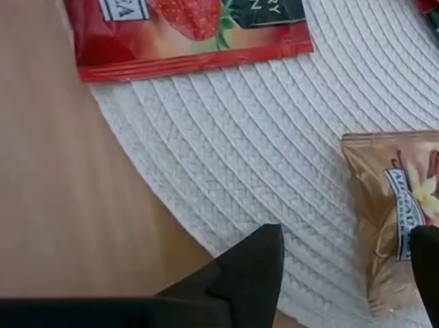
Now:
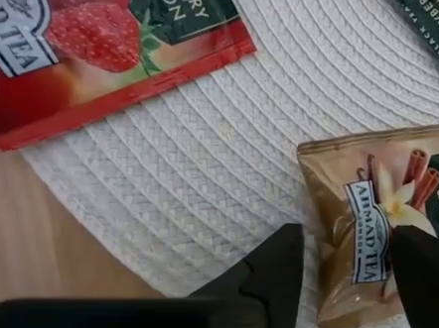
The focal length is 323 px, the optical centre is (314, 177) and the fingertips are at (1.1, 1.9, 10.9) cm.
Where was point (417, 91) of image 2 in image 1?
out of view
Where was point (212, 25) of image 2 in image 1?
[281, 21]
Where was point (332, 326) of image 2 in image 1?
[380, 301]
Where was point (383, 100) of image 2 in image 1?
[416, 112]
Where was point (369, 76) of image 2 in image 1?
[406, 91]
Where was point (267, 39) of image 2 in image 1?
[323, 47]
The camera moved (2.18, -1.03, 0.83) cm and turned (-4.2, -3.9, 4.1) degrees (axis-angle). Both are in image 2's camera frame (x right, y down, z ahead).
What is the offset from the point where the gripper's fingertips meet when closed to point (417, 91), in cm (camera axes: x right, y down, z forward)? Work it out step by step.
Match in image 1: out of view, so can't triangulate
Estimated depth ≈ 11.4 cm
Right of the camera = (x - centre x) * depth / focal length = (417 - 314) * 11.4 / 323 = 3.6 cm
Down from the camera = (y - centre y) * depth / focal length = (91 - 177) * 11.4 / 323 = -3.0 cm
From the fingertips = (right, down, depth) - fingertips = (3.6, -3.0, 11.4) - (1.1, 1.9, 10.9) = (2.5, -4.9, 0.5) cm
Between the fingers? no
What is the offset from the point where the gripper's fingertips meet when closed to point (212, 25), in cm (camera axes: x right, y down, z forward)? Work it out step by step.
Match in image 1: (281, 21)
Lens distortion: small
Corrected for the turn = (281, 21) rotated by (4.2, 3.9, -4.1) degrees = (290, -6)
Shift in x = 290 - 212 = 78 px
Pixels from centre = 290 - 314 = -24 px
Depth = (focal length * move right - pixels from centre * move ahead) / shift = (323 * 2.18 - (-24) * 0.83) / 78 = (704.14 - (-19.92)) / 78 = 724.06 / 78 = 9.3 cm
Right of the camera = (x - centre x) * depth / focal length = (212 - 314) * 9.3 / 323 = -2.9 cm
Down from the camera = (y - centre y) * depth / focal length = (25 - 177) * 9.3 / 323 = -4.4 cm
From the fingertips = (right, down, depth) - fingertips = (-2.9, -4.4, 9.3) - (1.1, 1.9, 10.9) = (-4.0, -6.3, -1.6) cm
Between the fingers? no
